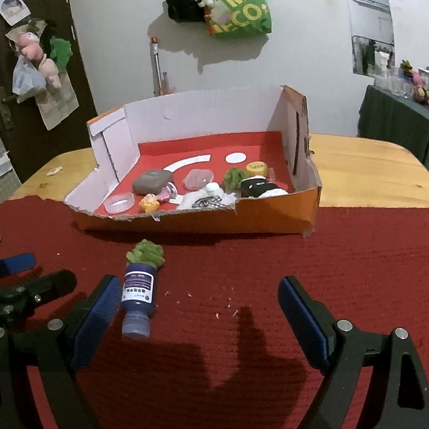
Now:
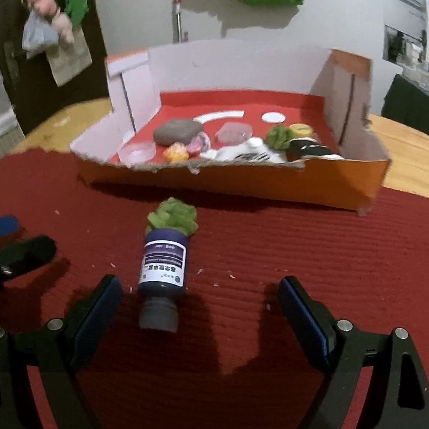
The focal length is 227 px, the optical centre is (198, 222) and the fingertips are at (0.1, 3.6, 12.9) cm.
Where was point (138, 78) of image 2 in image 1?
[117, 134]
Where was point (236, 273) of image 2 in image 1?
[194, 293]
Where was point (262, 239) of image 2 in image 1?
[216, 265]
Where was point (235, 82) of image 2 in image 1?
[202, 129]
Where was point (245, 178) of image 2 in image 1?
[195, 221]
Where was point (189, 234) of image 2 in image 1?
[157, 266]
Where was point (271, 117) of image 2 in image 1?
[233, 158]
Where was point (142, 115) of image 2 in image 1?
[123, 167]
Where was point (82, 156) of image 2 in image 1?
[75, 209]
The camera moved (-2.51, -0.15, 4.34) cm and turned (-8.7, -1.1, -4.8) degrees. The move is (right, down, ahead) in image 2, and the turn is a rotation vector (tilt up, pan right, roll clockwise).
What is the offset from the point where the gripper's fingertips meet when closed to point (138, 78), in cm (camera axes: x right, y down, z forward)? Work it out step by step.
Match in image 1: (117, 134)
Lens distortion: too large to triangulate
Estimated depth ≈ 24.3 cm
Right of the camera ≈ -7.8 cm
Down from the camera ≈ -18.7 cm
From the fingertips = (right, down, depth) - fingertips = (-7.8, -18.7, 24.3) - (0.1, 3.6, 12.9) = (-7.9, -22.3, 11.4) cm
Between the fingers? no
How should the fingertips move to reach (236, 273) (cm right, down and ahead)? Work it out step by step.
Match in image 1: (194, 293)
Lens distortion: small
Corrected for the turn = (194, 293) rotated by (8.7, 1.1, 4.8) degrees = (194, 256)
Shift in x = 194 - 236 = -42 px
Pixels from centre = 194 - 198 = -4 px
Depth = (focal length × move right - pixels from centre × move ahead) / shift = (227 × (-2.51) - (-4) × 4.34) / (-42) = (-569.77 - (-17.36)) / (-42) = -552.41 / (-42) = 13.2 cm
Right of the camera ≈ 2.3 cm
Down from the camera ≈ 3.1 cm
From the fingertips = (right, down, depth) - fingertips = (2.3, 3.1, 13.2) - (0.1, 3.6, 12.9) = (2.2, -0.5, 0.3) cm
Between the fingers? maybe
